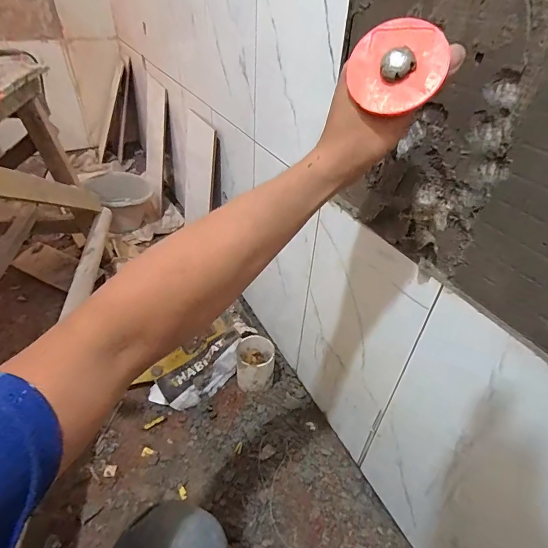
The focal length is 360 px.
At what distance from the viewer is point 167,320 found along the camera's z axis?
0.29m

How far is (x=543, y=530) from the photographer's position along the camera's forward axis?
39.7 centimetres

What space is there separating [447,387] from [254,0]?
0.67m

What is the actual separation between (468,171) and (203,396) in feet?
2.56

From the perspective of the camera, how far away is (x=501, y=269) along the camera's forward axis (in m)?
0.37

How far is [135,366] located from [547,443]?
403mm

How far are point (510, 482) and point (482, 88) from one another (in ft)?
1.41

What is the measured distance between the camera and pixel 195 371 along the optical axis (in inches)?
36.54

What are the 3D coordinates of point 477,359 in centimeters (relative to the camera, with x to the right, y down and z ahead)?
(23.0, 9.6, 41.0)

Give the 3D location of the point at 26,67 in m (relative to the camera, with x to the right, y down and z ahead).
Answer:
(-0.540, -0.451, 0.792)

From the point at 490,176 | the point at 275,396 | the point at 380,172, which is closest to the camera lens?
the point at 490,176

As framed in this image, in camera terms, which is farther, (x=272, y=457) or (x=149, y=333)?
(x=272, y=457)

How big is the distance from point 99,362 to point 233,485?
60.2 cm

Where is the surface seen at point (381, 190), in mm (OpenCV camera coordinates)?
(143, -110, 480)

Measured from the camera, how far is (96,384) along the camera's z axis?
0.25 m

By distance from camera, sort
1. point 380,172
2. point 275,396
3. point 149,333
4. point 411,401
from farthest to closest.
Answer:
point 275,396, point 411,401, point 380,172, point 149,333

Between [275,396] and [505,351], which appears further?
[275,396]

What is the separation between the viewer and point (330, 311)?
669 millimetres

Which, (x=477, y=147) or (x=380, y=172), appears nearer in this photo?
(x=477, y=147)

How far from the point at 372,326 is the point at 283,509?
0.41 m

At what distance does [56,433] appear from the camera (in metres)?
0.22

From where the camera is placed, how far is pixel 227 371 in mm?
935

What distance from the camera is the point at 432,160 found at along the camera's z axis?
40.1cm
